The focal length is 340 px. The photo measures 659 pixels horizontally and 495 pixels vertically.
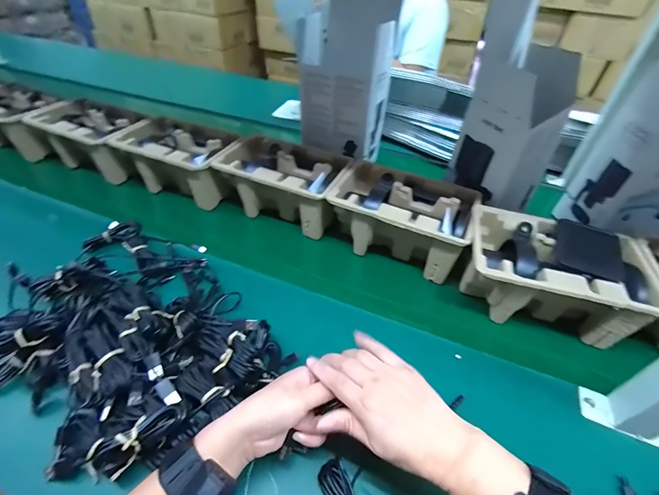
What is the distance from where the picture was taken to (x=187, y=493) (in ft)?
0.844

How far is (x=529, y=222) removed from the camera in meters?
0.490

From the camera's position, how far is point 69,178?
31.33 inches

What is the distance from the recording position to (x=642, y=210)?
558mm

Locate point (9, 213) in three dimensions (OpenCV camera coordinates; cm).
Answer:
(-62.2, -6.8, 64.4)

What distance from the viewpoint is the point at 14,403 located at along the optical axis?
39.1cm

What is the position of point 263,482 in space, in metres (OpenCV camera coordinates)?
(-0.066, 0.235, 0.343)

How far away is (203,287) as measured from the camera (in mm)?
496

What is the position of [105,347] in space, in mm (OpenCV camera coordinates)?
(-258, 114, 386)

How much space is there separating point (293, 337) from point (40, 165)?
75.9cm

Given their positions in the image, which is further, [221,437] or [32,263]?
[32,263]

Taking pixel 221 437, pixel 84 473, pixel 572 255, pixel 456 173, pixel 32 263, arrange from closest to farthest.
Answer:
pixel 221 437 < pixel 84 473 < pixel 572 255 < pixel 456 173 < pixel 32 263

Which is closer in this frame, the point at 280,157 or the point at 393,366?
the point at 393,366

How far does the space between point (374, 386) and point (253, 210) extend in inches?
17.47

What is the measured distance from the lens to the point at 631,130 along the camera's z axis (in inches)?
20.89

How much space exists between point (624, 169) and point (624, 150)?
0.098 ft

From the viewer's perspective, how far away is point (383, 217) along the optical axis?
0.504 metres

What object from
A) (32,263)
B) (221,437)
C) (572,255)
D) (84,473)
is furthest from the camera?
(32,263)

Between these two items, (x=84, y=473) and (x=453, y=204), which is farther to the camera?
(x=453, y=204)

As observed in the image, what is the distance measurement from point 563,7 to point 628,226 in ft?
5.004

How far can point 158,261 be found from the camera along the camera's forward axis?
0.528 m

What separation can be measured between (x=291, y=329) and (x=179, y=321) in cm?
18.0

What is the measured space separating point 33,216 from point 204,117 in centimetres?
98.2
